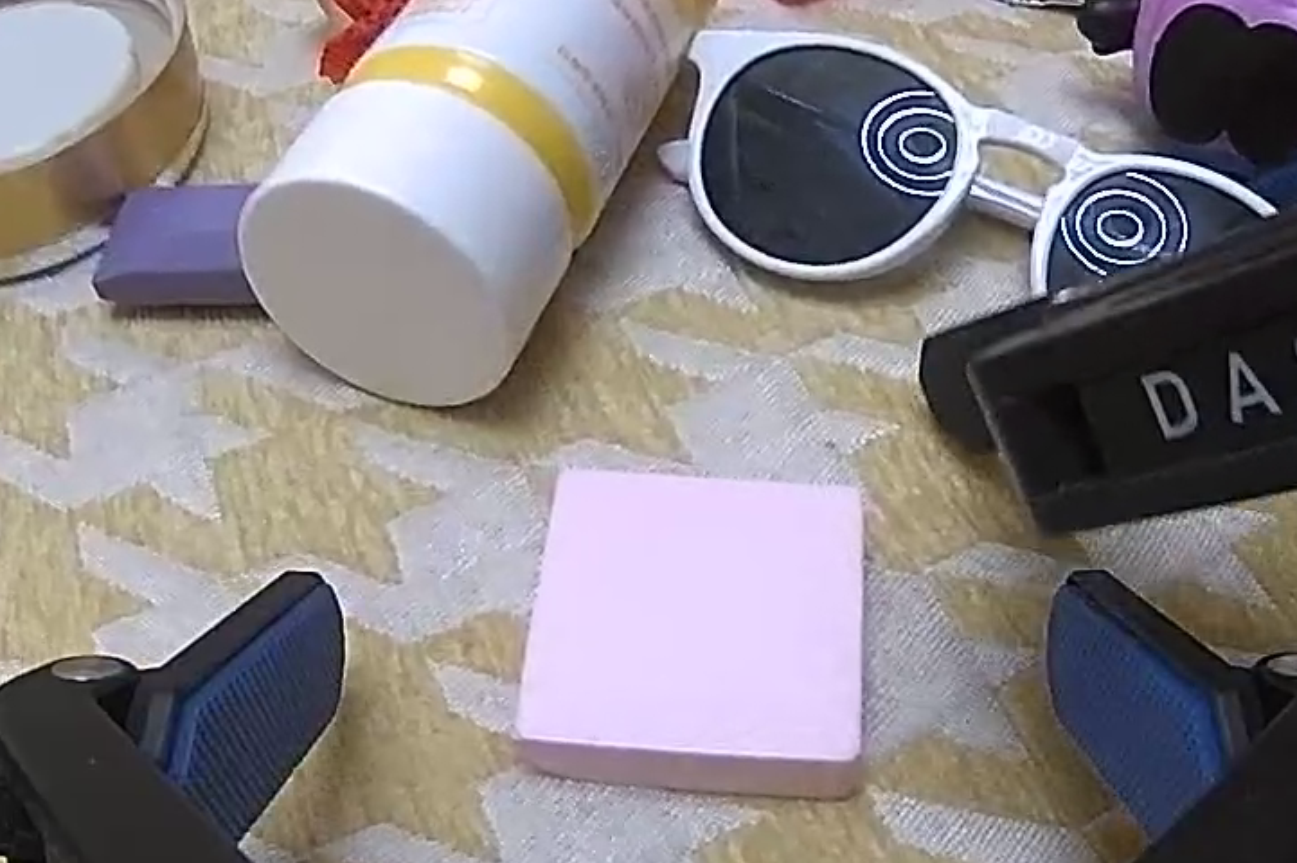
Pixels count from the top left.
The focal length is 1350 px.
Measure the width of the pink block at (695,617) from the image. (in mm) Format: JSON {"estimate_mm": 41}
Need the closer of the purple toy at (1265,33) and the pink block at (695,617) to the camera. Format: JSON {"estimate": "pink block"}
